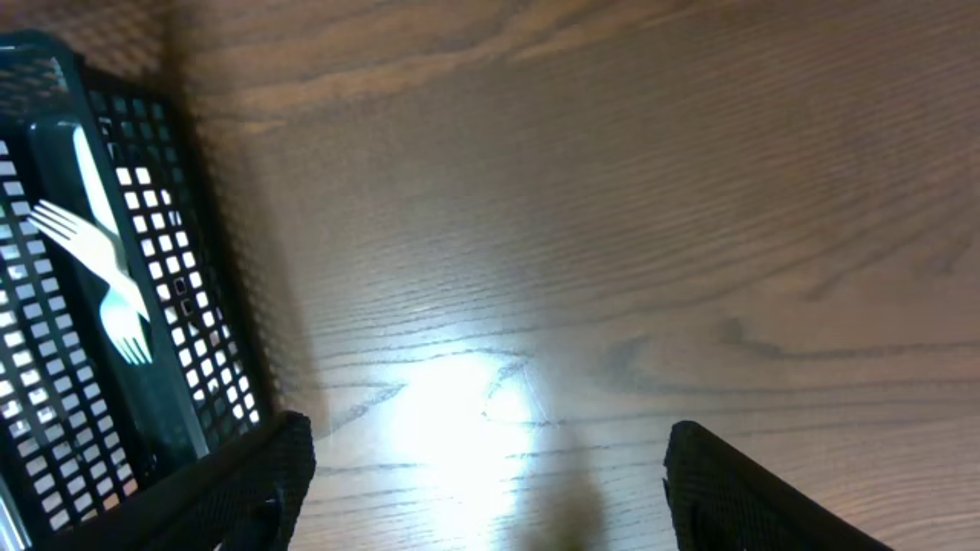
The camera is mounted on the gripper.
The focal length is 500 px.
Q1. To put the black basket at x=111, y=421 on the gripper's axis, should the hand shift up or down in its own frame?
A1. You'd move down.

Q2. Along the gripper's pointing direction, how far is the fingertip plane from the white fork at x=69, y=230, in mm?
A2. It's 217 millimetres.

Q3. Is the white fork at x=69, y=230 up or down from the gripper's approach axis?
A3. The gripper should go down.

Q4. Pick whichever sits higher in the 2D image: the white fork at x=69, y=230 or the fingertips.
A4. The white fork at x=69, y=230 is higher in the 2D image.

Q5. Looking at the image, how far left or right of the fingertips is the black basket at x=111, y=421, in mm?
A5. Around 255 millimetres to the left.

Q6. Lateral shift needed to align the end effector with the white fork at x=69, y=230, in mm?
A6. That's 261 millimetres to the left.

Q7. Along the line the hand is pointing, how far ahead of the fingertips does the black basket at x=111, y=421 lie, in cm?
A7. I'd say 19 centimetres.

